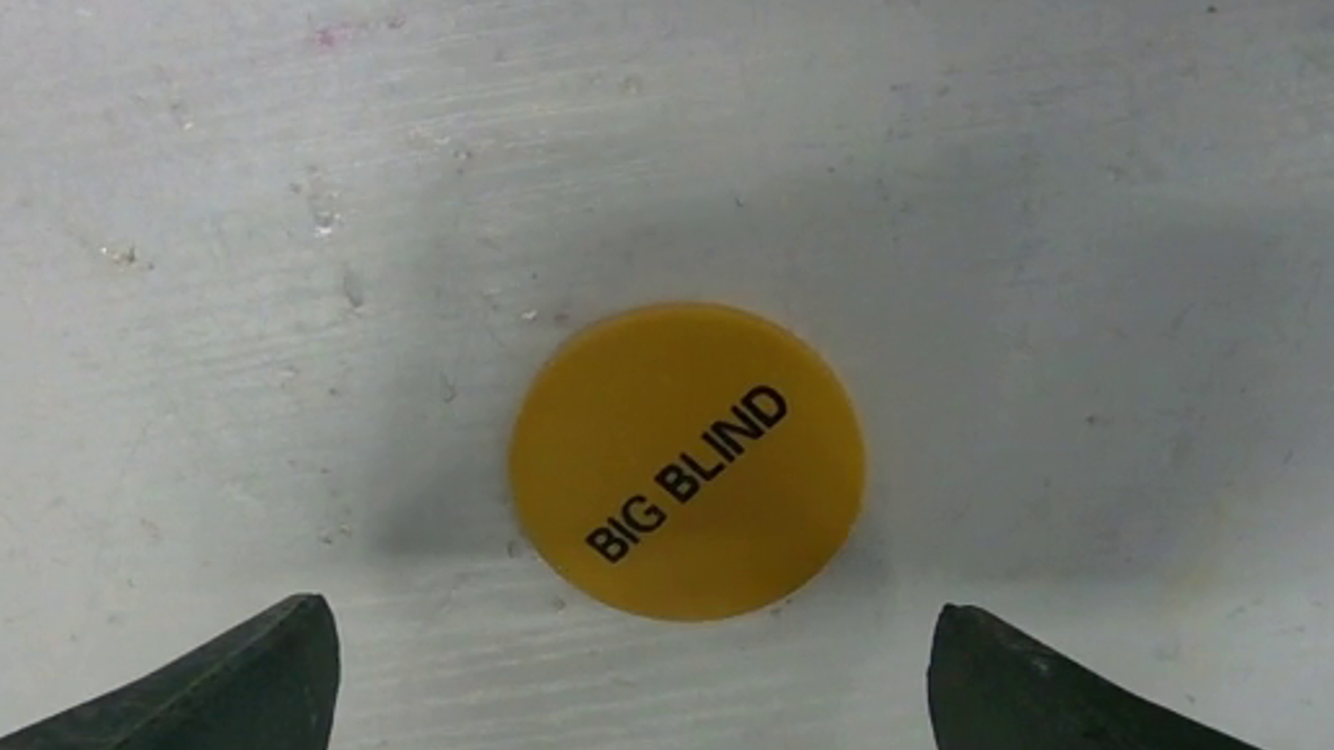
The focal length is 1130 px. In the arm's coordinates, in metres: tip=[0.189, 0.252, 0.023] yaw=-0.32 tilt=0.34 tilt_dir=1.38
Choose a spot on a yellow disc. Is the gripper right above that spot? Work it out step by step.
Yellow disc: pixel (688, 453)
Spot straight below the gripper: (635, 570)
Offset right in the image: about 0.008 m
Offset up in the image: about 0.018 m
Image right, in the arm's axes = (cos(yaw), sin(yaw)) = (cos(-0.32), sin(-0.32)) = (0.949, -0.315)
Image up, in the arm's axes = (-sin(yaw), cos(yaw)) = (0.315, 0.949)
Move = offset right * image right + offset up * image up = 0.008 * (0.949, -0.315) + 0.018 * (0.315, 0.949) = (0.013, 0.015) m
Target = tip + move = (0.189, 0.252) + (0.013, 0.015) = (0.202, 0.267) m
Distance to move = sqrt(0.013^2 + 0.015^2) = 0.01985 m
Lined up (within 0.02 m)? 0.01985 < 0.02, so yes
